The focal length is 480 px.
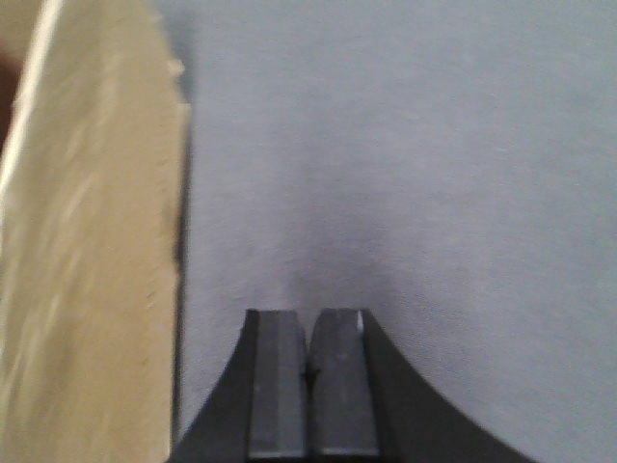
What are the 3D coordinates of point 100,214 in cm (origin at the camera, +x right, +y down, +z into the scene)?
(-7.8, -0.1, 18.0)

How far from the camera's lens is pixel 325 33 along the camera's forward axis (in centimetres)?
42.7

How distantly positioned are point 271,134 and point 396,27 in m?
0.152

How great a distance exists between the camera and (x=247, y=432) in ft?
0.234

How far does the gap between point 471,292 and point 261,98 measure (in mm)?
227

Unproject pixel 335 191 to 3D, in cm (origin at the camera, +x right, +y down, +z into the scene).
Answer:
(2.1, -1.9, 36.4)

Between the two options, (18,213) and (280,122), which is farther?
(280,122)

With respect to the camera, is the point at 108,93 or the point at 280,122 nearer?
the point at 108,93

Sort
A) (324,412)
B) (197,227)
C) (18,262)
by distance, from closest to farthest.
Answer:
(324,412) → (18,262) → (197,227)

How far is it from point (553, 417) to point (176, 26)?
1.399 feet

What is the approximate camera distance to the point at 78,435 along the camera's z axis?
0.477 feet

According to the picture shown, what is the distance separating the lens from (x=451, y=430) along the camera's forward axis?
6.8 centimetres

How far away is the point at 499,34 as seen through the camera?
41.3cm

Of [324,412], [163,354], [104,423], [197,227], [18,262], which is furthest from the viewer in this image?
[197,227]

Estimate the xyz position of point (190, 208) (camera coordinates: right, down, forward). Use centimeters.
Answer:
(-8.8, -0.5, 35.7)

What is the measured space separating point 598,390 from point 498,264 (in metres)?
0.093

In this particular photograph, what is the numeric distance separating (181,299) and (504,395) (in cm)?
21.9

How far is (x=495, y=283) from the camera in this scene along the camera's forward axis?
0.324 meters

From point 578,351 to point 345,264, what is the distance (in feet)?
0.512

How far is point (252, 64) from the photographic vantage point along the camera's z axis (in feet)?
1.372

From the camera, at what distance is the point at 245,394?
0.080 m

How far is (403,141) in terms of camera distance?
37.6 cm
